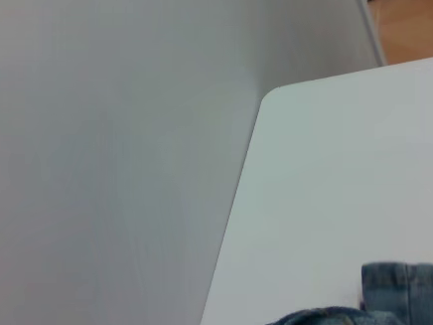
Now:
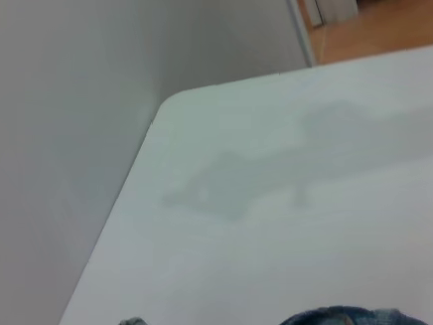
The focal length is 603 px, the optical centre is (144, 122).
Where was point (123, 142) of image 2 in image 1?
[238, 137]
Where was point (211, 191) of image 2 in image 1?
[327, 180]
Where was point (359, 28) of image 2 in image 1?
[413, 1]
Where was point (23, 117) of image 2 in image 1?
[170, 124]
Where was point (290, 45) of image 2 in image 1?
[356, 27]
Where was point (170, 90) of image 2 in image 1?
[267, 86]
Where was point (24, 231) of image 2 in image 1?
[178, 220]
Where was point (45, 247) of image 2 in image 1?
[192, 233]
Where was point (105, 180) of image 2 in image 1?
[227, 172]
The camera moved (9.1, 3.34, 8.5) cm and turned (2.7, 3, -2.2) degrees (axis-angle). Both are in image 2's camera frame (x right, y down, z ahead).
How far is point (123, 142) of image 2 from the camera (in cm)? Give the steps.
Match in image 1: (238, 137)
Lens distortion: small
Corrected for the turn = (238, 137) rotated by (-2.7, -3, 2.2) degrees = (205, 168)
Disparity in x = 205 - 123 = 82 px
Pixels from centre = 205 - 144 = 61 px
Depth = (focal length * move right - pixels from centre * move ahead) / disparity = (603 * 9.1 - 61 * 8.5) / 82 = (5487.3 - 518.5) / 82 = 4968.8 / 82 = 60.6 cm
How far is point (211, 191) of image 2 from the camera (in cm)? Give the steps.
Match in image 1: (327, 180)
Lens distortion: small
Corrected for the turn = (327, 180) rotated by (-2.7, -3, 2.2) degrees = (291, 214)
Disparity in x = 291 - 211 = 80 px
Pixels from centre = 291 - 144 = 147 px
Depth = (focal length * move right - pixels from centre * move ahead) / disparity = (603 * 9.1 - 147 * 8.5) / 80 = (5487.3 - 1249.5) / 80 = 4237.8 / 80 = 53.0 cm
